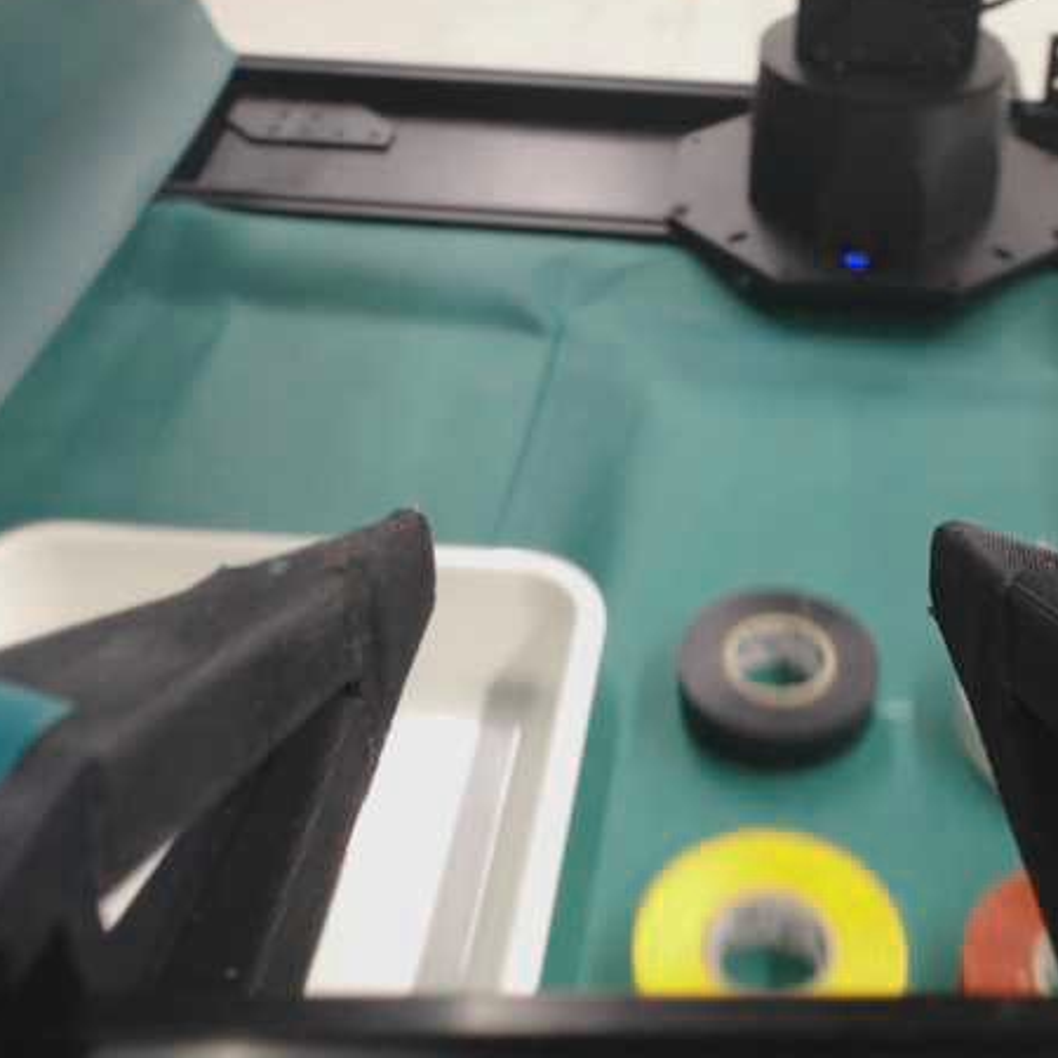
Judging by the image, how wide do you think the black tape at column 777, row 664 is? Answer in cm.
About 6.5 cm, judging by the image.

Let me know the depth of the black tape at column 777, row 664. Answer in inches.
The black tape at column 777, row 664 sits about 20.4 in away.

